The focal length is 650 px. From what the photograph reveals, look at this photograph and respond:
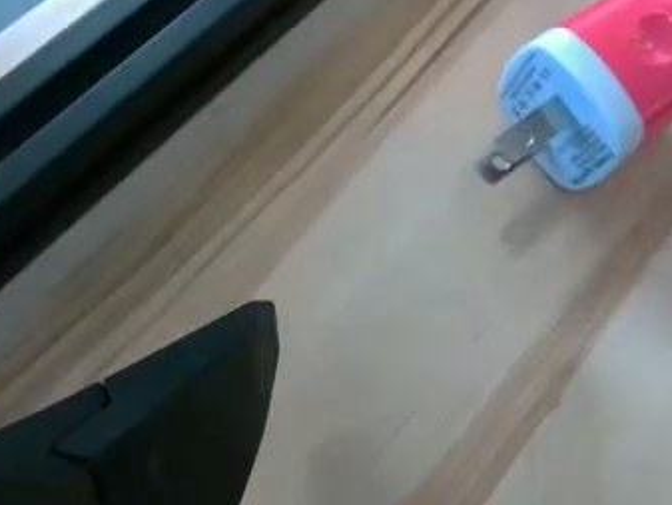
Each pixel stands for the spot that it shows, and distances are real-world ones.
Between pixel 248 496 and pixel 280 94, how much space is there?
8.2 centimetres

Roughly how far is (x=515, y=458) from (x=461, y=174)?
0.191 feet

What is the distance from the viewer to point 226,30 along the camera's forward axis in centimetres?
13.3

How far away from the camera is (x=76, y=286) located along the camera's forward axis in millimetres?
131

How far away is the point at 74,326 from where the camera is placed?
0.13 m

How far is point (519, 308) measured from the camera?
12.7 centimetres

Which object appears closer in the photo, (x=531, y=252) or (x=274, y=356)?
(x=274, y=356)

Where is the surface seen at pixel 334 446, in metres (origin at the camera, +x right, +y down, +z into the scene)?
(0.000, 0.035, 0.120)

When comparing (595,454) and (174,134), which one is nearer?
(595,454)

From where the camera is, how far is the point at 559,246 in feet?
0.43

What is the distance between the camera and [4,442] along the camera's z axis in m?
0.07

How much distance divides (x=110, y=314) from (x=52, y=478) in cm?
7.2

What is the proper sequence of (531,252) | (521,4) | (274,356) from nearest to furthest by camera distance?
(274,356), (531,252), (521,4)

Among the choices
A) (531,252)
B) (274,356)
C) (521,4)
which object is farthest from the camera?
(521,4)

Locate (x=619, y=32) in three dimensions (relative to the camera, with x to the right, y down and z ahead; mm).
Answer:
(52, -41, 113)

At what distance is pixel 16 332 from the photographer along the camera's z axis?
12.9 cm

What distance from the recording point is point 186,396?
0.257 ft

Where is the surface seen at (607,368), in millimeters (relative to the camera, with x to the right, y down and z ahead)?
(53, 23, 122)

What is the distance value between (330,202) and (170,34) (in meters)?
0.04

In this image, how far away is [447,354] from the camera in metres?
0.12

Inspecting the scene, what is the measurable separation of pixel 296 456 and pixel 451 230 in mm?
53

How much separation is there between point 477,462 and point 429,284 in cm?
3.5

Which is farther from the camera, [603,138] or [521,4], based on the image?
[521,4]
